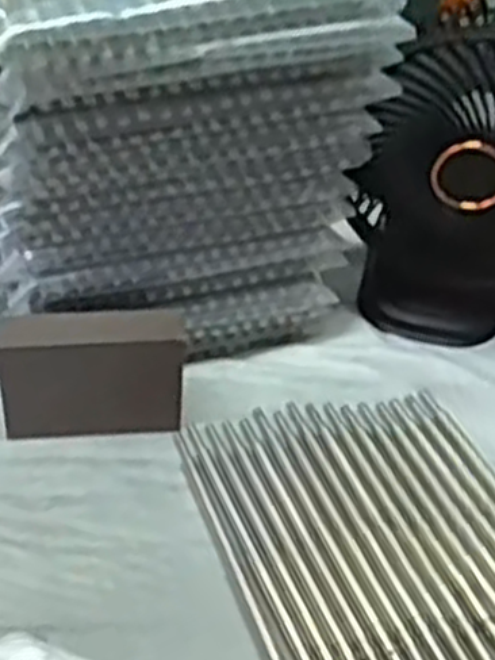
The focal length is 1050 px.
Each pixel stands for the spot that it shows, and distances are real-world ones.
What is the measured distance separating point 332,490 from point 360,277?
0.193 m

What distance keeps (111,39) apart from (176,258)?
0.436 feet

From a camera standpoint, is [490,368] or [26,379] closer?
[26,379]

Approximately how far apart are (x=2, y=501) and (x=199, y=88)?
0.738ft

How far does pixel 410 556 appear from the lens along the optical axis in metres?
0.532

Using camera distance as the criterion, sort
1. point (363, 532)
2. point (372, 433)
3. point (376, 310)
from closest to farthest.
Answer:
point (363, 532) < point (372, 433) < point (376, 310)

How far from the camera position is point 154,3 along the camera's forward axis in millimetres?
478

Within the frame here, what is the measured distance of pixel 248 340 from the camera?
0.645 metres

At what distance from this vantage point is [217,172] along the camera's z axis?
55.2cm

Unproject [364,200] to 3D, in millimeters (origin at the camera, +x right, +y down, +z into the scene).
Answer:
(70, -76, 684)

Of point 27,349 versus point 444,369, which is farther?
point 444,369

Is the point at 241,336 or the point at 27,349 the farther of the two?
the point at 241,336

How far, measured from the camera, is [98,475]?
1.833 ft

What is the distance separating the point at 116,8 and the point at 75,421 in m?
0.214

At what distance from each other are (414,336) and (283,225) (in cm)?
12.9

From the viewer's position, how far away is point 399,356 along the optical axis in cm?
63.4

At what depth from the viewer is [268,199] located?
572 millimetres

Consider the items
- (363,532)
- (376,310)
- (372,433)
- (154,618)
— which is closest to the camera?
(154,618)

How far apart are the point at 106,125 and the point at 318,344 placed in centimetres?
20.4

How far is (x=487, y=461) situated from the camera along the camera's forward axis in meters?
0.585

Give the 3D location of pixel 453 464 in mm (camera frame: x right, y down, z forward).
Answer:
(111, 74, 582)

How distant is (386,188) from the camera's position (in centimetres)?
67.8

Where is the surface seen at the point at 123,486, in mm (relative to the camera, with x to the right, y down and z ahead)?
(-65, 83, 555)
